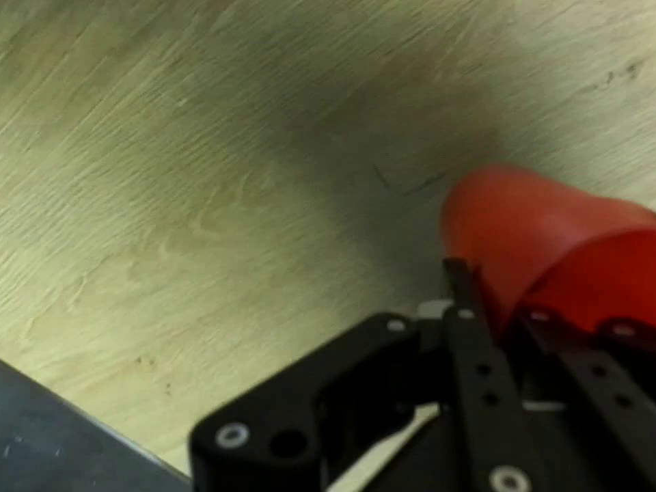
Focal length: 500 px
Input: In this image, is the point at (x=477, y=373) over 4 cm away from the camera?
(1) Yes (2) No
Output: (1) Yes
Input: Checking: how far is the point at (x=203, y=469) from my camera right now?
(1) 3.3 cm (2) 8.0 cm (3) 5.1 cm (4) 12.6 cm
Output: (2) 8.0 cm
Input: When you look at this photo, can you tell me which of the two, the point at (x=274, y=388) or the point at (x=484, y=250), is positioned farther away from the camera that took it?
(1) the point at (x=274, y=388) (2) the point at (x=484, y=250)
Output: (2) the point at (x=484, y=250)
